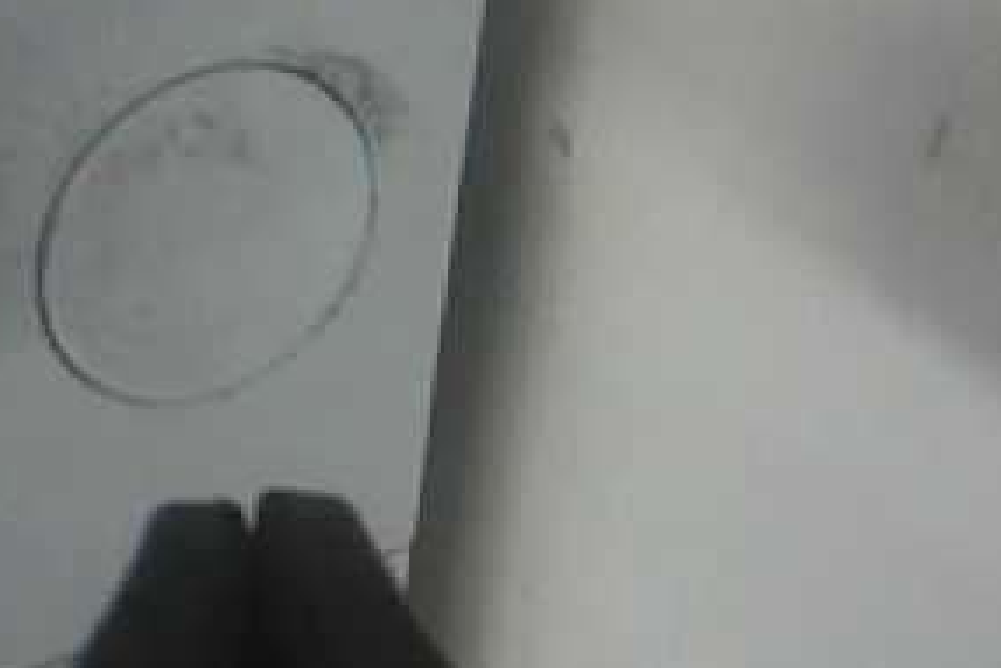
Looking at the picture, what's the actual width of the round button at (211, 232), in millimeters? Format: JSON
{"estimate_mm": 35}
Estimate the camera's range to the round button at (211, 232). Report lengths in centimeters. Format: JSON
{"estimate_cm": 16.3}
